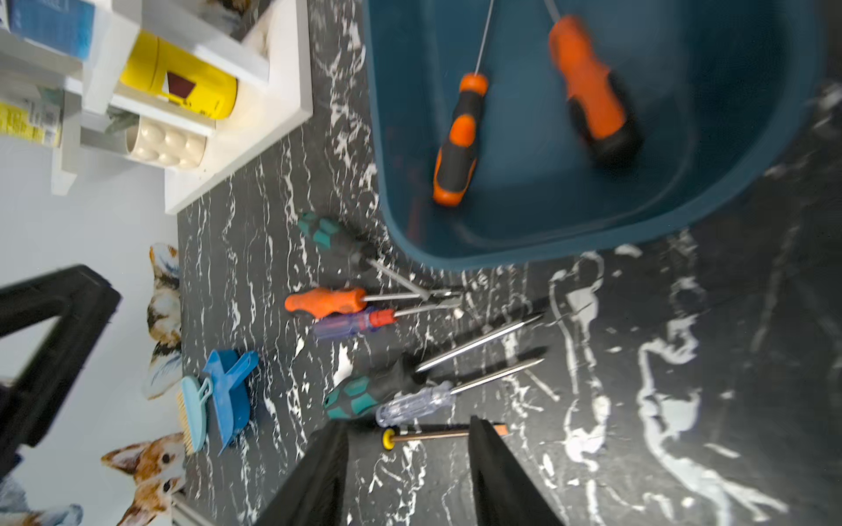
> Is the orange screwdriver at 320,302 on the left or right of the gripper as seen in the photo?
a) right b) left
b)
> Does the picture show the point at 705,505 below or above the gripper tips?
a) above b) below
b)
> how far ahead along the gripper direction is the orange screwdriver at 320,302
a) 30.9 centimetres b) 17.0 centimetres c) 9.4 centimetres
b)
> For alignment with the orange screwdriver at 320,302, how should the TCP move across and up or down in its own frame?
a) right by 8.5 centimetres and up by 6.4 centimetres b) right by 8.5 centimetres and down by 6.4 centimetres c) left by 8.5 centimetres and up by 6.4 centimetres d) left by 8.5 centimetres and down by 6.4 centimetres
d)
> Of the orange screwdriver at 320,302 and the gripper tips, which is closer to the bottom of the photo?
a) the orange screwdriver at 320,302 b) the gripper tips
b)
